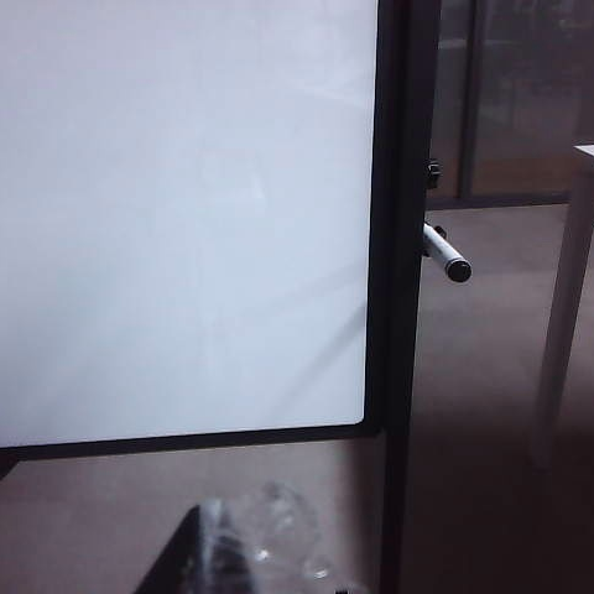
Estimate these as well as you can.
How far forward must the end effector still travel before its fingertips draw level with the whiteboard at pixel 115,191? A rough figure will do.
Approx. 33 cm.
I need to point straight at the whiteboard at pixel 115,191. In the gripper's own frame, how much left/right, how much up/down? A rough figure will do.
It's 10 cm left and 7 cm down.
